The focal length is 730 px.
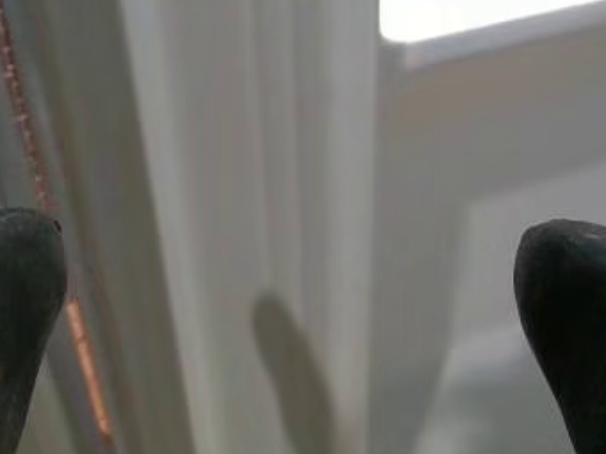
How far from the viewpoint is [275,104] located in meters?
0.17

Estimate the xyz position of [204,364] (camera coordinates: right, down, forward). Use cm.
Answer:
(-3.1, 4.3, 22.4)

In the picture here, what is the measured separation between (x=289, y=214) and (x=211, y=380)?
0.07 metres

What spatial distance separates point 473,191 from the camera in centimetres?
29.8

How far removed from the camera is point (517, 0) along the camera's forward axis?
19.2cm

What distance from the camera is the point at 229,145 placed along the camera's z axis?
0.18 metres

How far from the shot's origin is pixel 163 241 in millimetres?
196

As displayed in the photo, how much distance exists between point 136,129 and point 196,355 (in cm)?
7.8

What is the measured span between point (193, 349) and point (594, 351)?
0.500ft

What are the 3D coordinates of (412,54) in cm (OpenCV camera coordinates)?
(2.8, -4.5, 19.1)

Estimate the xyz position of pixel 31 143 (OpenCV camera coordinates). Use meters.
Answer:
(-0.085, -0.026, 0.219)

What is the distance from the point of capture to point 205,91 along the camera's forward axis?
170 mm

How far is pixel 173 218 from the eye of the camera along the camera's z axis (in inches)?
7.54

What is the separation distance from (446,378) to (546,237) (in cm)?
26.7

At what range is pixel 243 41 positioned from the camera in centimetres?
16.4

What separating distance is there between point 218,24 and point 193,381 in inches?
4.63

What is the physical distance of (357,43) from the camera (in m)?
0.17

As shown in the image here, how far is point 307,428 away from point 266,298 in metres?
0.06
